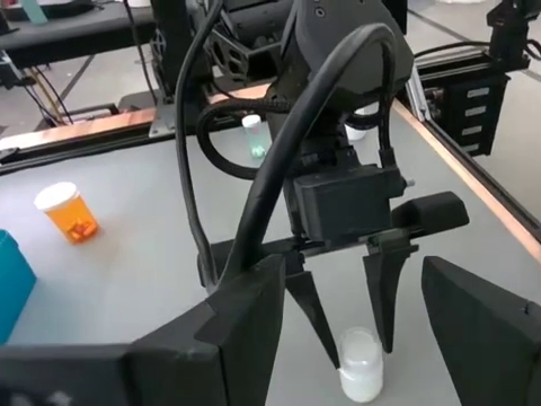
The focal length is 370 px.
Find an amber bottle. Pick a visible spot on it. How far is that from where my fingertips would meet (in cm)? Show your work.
Where the fingertips would meet: at (355, 270), depth ≈ 11.0 cm
Amber bottle: at (69, 212), depth ≈ 44.0 cm
Forward = object depth − fingertip depth = 44.0 − 11.0 = 33.0 cm
Right of the fingertips ≈ -31.7 cm
Down from the fingertips ≈ -1.1 cm
Total distance = √(forward² + right² + down²) = √(33.0² + (-31.7)² + (-1.1)²) = 45.8 cm
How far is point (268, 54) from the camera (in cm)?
23.7
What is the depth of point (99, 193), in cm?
53.5
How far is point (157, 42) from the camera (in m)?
0.538
